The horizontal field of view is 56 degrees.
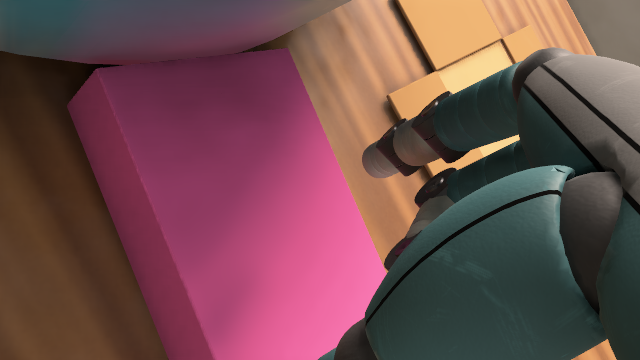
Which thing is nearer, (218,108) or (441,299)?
(441,299)

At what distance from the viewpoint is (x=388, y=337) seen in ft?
0.282

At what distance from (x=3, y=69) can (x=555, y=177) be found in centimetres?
18.3

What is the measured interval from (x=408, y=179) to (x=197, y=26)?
165 millimetres

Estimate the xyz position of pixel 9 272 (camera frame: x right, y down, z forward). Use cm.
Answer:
(-9.2, 2.7, 17.9)

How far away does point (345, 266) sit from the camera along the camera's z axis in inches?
8.93

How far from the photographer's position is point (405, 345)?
0.275 feet

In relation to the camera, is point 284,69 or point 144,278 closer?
point 144,278

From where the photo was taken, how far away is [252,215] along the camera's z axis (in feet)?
0.680

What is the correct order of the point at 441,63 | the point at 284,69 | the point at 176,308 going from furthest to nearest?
the point at 441,63
the point at 284,69
the point at 176,308

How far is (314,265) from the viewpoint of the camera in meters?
0.217

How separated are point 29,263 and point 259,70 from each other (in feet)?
0.347

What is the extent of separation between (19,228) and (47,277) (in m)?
0.017

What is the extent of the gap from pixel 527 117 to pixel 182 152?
4.96 inches

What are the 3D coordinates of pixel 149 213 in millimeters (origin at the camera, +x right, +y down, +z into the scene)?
(-52, 10, 186)

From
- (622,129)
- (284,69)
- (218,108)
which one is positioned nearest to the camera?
(622,129)

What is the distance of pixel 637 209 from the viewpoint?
6.8 centimetres

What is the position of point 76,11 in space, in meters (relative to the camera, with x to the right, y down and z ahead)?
(-0.063, -0.044, 0.157)

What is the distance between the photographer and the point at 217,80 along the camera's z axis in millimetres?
218

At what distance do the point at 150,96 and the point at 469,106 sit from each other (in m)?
0.109

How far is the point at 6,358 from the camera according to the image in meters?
0.171

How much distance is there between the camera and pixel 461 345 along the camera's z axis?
0.259ft

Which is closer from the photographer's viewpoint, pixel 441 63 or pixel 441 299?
pixel 441 299
